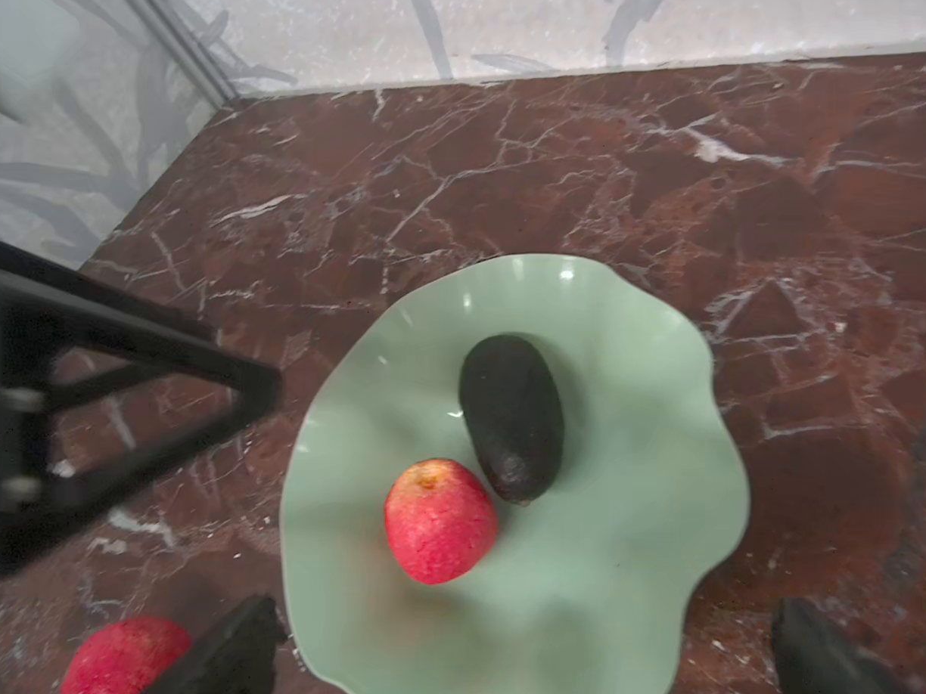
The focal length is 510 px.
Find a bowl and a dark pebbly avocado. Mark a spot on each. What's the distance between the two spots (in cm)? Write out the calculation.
Bowl: at (508, 654), depth: about 23.7 cm
Dark pebbly avocado: at (508, 386), depth: about 27.1 cm
Difference in the image plane: about 11.2 cm
Depth difference = 27.1 - 23.7 = 3.4 cm
Straight-line distance = sqrt(difference in the image plane^2 + depth difference^2) = sqrt(11.2^2 + 3.4^2) = 11.7 cm
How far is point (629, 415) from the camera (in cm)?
27.8
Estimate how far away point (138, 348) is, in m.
0.138
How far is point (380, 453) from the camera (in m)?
0.304
